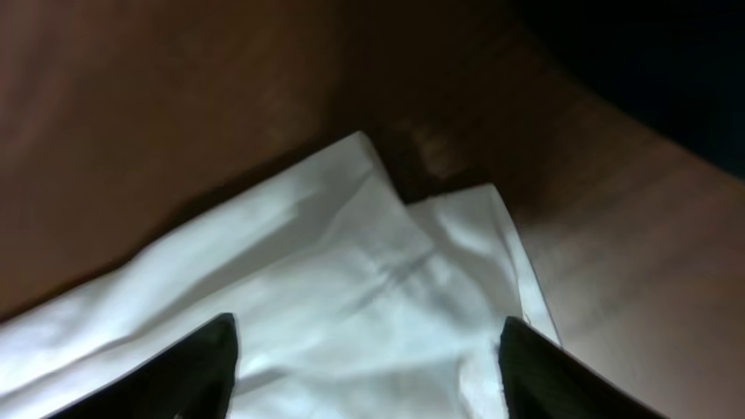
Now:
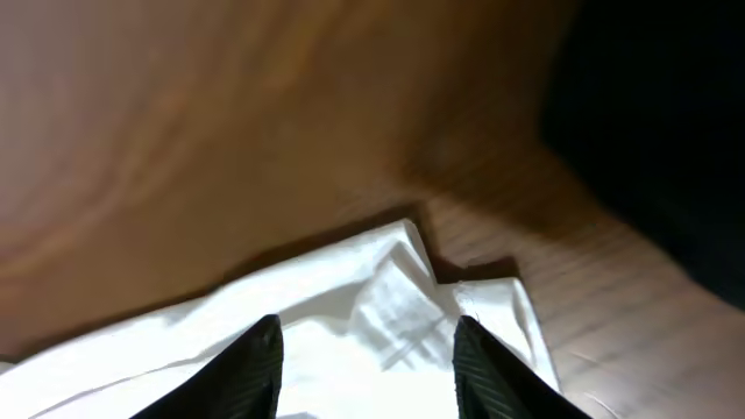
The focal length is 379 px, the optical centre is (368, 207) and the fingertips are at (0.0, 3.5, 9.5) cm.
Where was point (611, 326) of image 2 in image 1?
[594, 222]
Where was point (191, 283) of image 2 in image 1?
[111, 251]
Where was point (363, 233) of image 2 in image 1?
[312, 156]
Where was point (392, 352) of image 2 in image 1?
[374, 286]
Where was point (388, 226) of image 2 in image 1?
[339, 143]
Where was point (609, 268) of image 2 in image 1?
[589, 158]
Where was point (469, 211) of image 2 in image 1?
[429, 114]
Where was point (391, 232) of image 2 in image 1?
[344, 150]
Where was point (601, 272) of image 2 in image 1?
[580, 164]
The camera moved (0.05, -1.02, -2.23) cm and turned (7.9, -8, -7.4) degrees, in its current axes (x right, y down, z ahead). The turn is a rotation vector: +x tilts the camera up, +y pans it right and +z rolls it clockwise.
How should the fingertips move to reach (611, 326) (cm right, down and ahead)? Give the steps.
Match in image 1: (594, 222)
Lens distortion: small
Corrected for the turn = (594, 222) rotated by (-7.9, 8, 7.4) degrees = (671, 316)
Parallax in x = 671 - 611 = 60 px
Pixels from centre = 671 - 368 = 303 px
Depth = (focal length * move right - pixels from centre * move ahead) / parallax = (379 * 0.05 - 303 * (-2.23)) / 60 = (18.95 - (-675.69)) / 60 = 694.64 / 60 = 11.6 cm
Right of the camera = (x - centre x) * depth / focal length = (611 - 368) * 11.6 / 379 = 7.4 cm
Down from the camera = (y - centre y) * depth / focal length = (326 - 207) * 11.6 / 379 = 3.6 cm
Offset = (right, down, depth) - fingertips = (7.4, 3.6, 11.6) - (0.0, 3.5, 9.5) = (7.4, 0.1, 2.1) cm
If I closed now, would that point be between the fingertips? no
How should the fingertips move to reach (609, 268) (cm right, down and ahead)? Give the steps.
Match in image 1: (589, 158)
Lens distortion: small
Corrected for the turn = (589, 158) rotated by (-7.9, 8, 7.4) degrees = (667, 243)
Parallax in x = 667 - 609 = 58 px
Pixels from centre = 667 - 368 = 299 px
Depth = (focal length * move right - pixels from centre * move ahead) / parallax = (379 * 0.05 - 299 * (-2.23)) / 58 = (18.95 - (-666.77)) / 58 = 685.72 / 58 = 11.8 cm
Right of the camera = (x - centre x) * depth / focal length = (609 - 368) * 11.8 / 379 = 7.5 cm
Down from the camera = (y - centre y) * depth / focal length = (268 - 207) * 11.8 / 379 = 1.9 cm
Offset = (right, down, depth) - fingertips = (7.5, 1.9, 11.8) - (0.0, 3.5, 9.5) = (7.5, -1.6, 2.3) cm
If I closed now, would that point be between the fingertips? no
